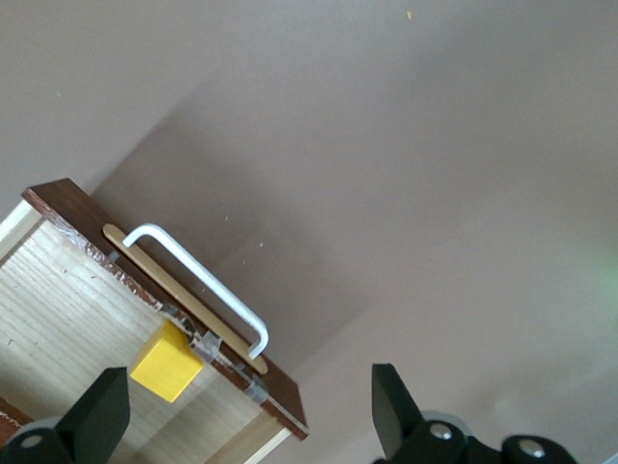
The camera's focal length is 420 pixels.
Operator: Treated as a south-up map, would the handle lie to the south of the block seen at <167, 362>? Format: JSON
Robot: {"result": "yes"}
Operator: Should a hand pushing the handle toward the gripper rest on its left side, camera's view? Format: JSON
Robot: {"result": "yes"}
Operator: Which answer, right or left, is the mistaken side of the gripper where the handle sits in the camera view? Format: JSON
Robot: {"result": "right"}
